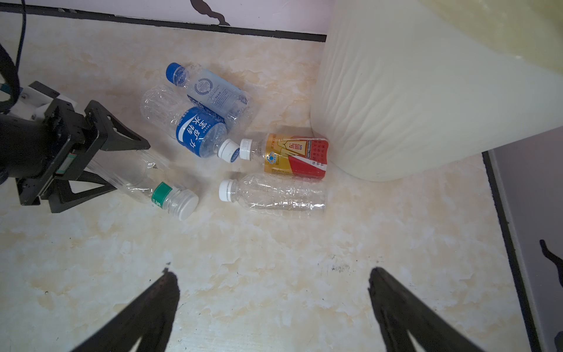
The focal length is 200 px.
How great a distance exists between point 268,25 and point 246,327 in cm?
53.3

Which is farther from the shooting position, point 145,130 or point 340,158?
point 145,130

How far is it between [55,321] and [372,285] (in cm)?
40.2

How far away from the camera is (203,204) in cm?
31.2

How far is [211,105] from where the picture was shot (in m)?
0.306

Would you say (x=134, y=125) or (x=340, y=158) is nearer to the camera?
(x=340, y=158)

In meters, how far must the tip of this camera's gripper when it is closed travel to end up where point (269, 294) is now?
0.218

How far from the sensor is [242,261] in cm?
28.9

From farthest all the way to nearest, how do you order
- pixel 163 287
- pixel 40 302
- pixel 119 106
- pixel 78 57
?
pixel 78 57 → pixel 119 106 → pixel 40 302 → pixel 163 287

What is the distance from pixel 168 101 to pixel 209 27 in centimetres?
24.3

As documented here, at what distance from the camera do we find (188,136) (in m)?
0.284

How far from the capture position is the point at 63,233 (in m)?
0.294

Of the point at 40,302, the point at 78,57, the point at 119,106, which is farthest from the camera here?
the point at 78,57

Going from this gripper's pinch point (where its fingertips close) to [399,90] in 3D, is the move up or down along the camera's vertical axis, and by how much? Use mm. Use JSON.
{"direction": "up", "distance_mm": 107}

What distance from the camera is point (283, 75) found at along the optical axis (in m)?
0.391

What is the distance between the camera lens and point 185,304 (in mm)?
272

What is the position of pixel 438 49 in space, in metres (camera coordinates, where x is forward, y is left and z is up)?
(0.116, -0.098, 0.065)

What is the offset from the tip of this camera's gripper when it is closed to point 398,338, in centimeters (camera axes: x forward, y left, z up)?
(-1.7, -5.0, -1.3)

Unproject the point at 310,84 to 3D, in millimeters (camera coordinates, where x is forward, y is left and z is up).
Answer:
(387, -72, 152)

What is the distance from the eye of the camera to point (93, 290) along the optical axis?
0.898ft

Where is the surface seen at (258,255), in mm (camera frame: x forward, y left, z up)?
(292, 22, -123)

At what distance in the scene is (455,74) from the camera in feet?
0.397

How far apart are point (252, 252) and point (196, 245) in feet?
0.277

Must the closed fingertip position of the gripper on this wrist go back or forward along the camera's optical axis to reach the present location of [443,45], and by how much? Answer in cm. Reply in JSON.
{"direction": "forward", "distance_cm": 1.9}

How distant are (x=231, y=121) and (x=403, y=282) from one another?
0.340 metres

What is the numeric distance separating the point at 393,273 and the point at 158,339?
12.49 inches

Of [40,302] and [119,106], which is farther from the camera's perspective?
[119,106]
